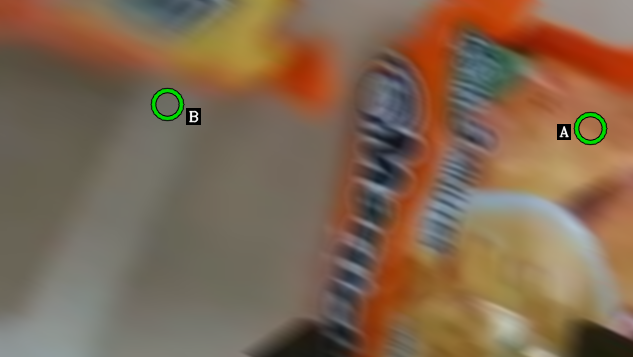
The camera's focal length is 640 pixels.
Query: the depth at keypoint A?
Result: That's 0.109 m.
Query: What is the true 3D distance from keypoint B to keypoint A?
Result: I'd say 0.074 m.
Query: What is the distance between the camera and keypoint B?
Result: 0.112 m or so.
